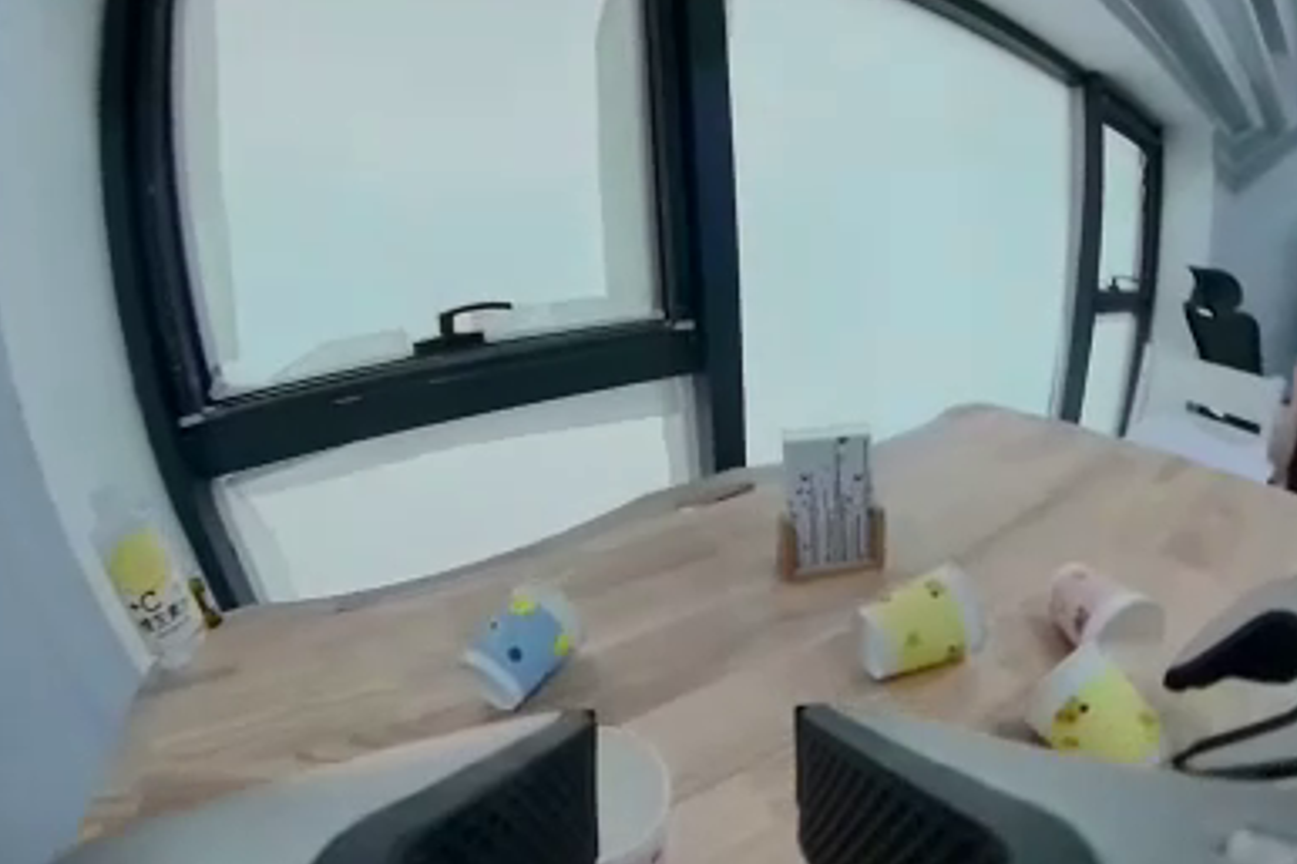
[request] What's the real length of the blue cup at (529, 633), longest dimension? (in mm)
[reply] Estimated 87 millimeters.
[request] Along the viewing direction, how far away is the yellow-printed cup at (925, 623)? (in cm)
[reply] Somewhere near 33.0 centimeters.
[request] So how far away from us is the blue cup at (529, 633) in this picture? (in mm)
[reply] That's 347 millimeters.
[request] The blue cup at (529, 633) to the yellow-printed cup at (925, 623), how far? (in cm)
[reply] approx 28.4 centimeters
